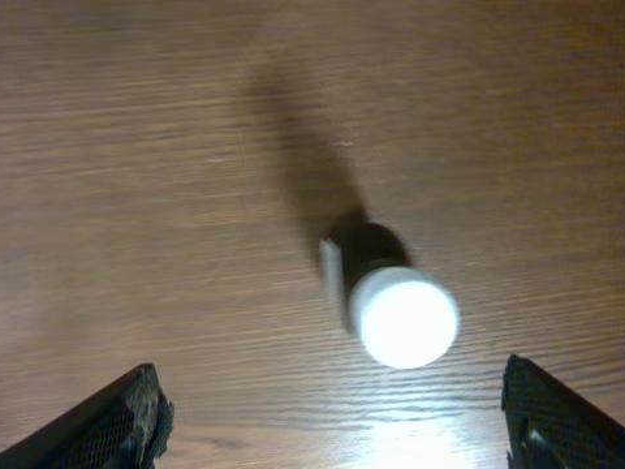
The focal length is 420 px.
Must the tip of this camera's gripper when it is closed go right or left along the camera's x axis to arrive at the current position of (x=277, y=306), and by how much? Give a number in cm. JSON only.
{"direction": "left", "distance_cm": 2.0}

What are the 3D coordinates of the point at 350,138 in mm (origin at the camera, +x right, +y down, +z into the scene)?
(22, -53, 236)

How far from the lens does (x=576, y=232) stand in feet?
0.826

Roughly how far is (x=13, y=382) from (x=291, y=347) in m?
0.157

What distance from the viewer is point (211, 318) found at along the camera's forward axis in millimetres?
241

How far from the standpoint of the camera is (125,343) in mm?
239

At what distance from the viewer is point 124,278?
0.235 metres

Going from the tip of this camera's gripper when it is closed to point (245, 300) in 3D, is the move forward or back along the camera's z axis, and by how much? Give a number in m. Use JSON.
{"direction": "forward", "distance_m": 0.147}

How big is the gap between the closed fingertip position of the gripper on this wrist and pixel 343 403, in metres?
0.172

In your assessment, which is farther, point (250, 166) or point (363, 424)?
point (363, 424)

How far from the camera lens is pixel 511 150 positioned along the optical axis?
0.244 meters

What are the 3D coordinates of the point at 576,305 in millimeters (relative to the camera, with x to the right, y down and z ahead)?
(162, 44, 257)

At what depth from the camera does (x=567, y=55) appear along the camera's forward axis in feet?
0.788

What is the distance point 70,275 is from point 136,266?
0.117 feet

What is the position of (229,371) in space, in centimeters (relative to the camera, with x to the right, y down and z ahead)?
(-4.8, 8.0, 24.6)

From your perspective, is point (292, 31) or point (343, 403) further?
point (343, 403)

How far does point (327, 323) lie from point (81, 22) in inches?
8.27

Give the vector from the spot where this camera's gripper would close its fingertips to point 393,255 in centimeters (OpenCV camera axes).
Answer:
(3.2, -2.6, 7.2)

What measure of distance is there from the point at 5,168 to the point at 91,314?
0.296ft

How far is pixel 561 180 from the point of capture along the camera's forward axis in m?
0.248

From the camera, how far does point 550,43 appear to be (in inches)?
9.40

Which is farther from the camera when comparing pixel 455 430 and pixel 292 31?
pixel 455 430

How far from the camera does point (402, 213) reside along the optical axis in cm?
24.3

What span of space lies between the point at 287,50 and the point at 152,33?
0.071 metres

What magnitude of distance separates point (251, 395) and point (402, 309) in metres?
0.151
